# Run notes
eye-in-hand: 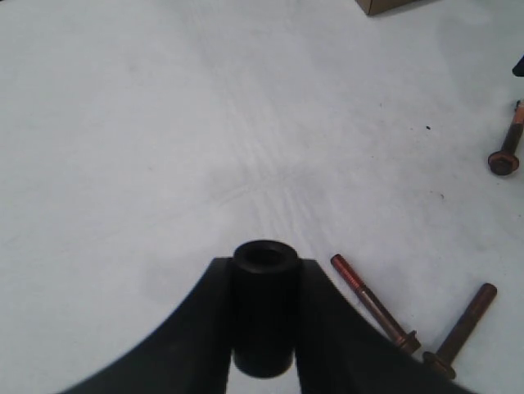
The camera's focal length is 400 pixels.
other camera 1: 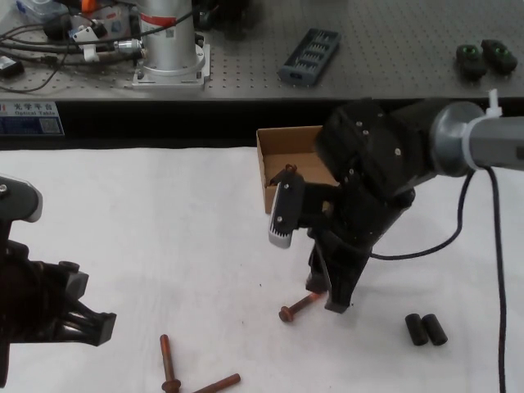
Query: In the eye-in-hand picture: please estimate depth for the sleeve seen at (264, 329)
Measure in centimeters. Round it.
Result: around 11 centimetres
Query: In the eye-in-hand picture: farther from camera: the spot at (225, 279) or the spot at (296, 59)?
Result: the spot at (296, 59)
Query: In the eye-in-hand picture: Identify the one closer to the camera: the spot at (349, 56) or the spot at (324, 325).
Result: the spot at (324, 325)
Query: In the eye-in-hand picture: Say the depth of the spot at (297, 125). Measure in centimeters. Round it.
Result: around 34 centimetres
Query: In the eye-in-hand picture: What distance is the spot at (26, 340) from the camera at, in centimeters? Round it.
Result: around 27 centimetres
